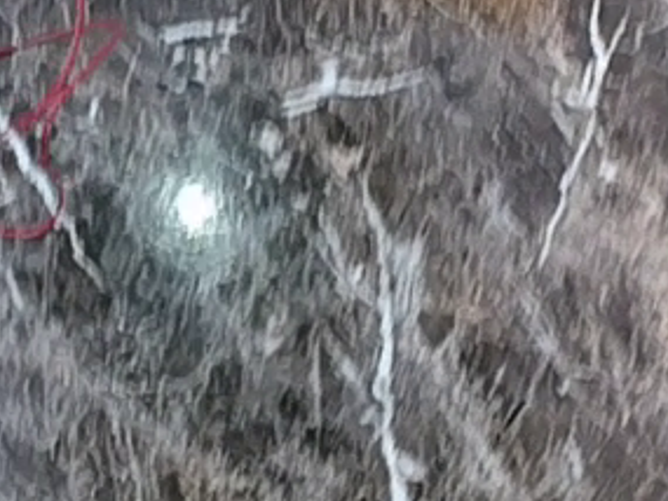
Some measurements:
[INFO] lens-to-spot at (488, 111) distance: 37.3 cm
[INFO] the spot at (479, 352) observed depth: 32.7 cm
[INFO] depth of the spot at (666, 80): 39.2 cm
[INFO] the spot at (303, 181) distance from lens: 35.0 cm
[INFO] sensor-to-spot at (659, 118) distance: 38.2 cm
